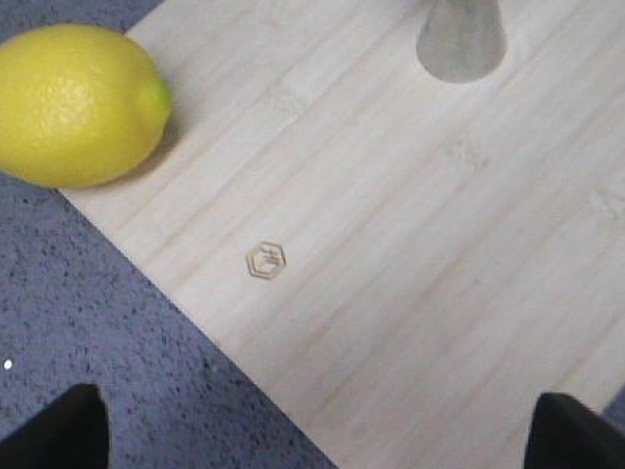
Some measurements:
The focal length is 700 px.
### Can you measure the surface at (77, 289) to the surface at (394, 215) (cm)? Reply in plain English.
14.9 cm

### Compute the norm of the vector from the surface at (503, 81) to the surface at (516, 76). Use cm. Reply in plain English.
Just about 0.6 cm.

### Looking at this photo, what's the depth of the surface at (516, 76) (cm)? Reply in plain English.
The camera is 31.6 cm from the surface at (516, 76).

### Please report the distance between the lens and the surface at (202, 307). Use cm. Reply in plain English.
Close to 29.4 cm.

